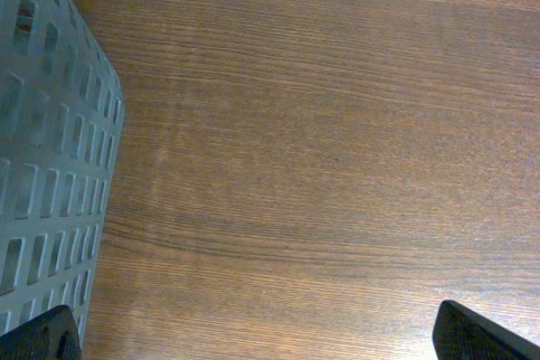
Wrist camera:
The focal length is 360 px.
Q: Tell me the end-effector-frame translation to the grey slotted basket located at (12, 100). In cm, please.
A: Left: 12.1 centimetres, up: 3.6 centimetres, forward: 10.9 centimetres.
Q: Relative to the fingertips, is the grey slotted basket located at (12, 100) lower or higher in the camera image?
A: Higher.
